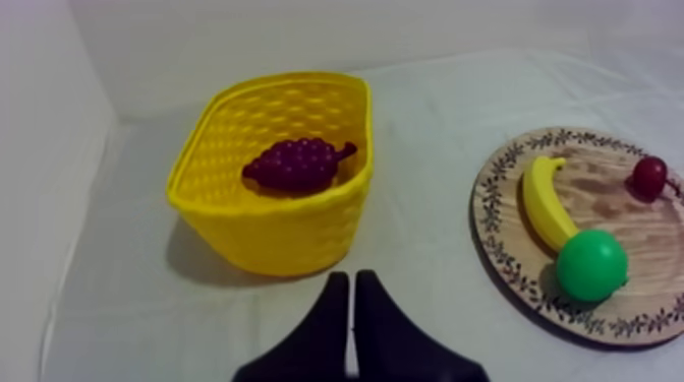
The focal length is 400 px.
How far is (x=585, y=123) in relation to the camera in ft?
1.672

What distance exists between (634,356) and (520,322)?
0.125 meters

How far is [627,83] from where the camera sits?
0.579 metres

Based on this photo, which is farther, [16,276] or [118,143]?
[118,143]

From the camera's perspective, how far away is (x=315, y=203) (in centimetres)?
30.3

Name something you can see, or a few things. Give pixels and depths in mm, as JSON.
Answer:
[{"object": "wooden board", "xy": [611, 218], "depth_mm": 380}, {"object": "yellow basket", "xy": [276, 229], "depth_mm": 316}]

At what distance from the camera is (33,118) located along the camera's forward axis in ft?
1.329

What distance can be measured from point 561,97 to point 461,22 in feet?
0.750

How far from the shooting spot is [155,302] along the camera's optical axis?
38.5 centimetres

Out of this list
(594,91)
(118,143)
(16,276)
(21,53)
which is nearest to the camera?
(16,276)

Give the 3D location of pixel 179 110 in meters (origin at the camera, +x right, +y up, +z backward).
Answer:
(-0.299, 0.156, -0.672)

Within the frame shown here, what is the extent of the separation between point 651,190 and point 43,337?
76.5 cm

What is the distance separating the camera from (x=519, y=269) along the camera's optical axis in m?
0.350

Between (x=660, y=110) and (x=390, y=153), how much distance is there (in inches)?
20.03

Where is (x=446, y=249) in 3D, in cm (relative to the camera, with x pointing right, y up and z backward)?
(10.7, -5.7, -39.3)

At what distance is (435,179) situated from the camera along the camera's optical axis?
0.467m

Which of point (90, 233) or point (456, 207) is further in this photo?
point (90, 233)

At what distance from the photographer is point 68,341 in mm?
352
